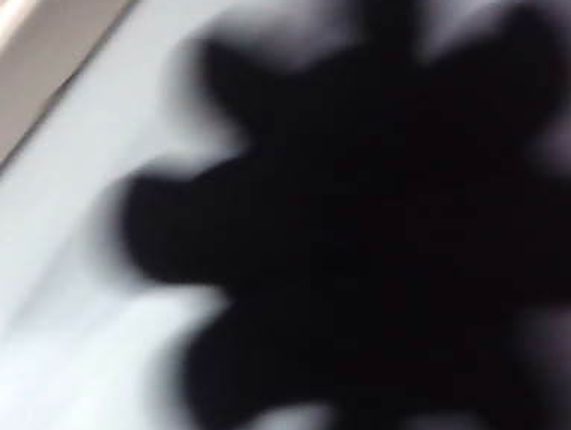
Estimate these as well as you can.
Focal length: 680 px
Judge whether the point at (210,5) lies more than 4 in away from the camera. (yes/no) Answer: yes
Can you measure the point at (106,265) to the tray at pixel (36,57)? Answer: Roughly 2.1 in.
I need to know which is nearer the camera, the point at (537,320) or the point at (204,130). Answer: The point at (537,320) is nearer the lens.
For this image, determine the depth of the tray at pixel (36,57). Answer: The depth is 6.2 in.
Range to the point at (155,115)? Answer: That's 7.1 in.
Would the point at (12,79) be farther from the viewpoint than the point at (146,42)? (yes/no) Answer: no
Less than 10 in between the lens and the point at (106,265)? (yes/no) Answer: yes
